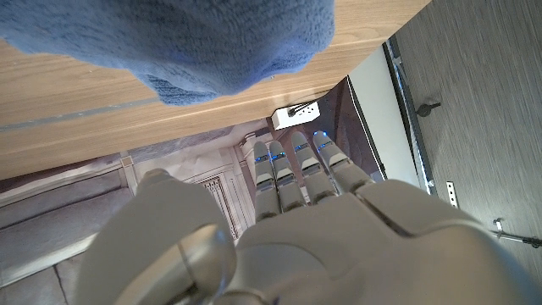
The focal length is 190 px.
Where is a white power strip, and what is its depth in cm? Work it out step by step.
Pixel: (306, 115)
Edges: (272, 120), (319, 109)
Span in the image = √((319 - 272)² + (120 - 109)²) = 48 px
True span ≈ 15.5 cm
Distance from the camera = focal length · true span / span in the image = 190 · 15.5 / 48 = 61.4 cm
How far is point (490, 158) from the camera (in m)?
1.184
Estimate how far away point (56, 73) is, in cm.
19.1
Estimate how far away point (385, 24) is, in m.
0.288
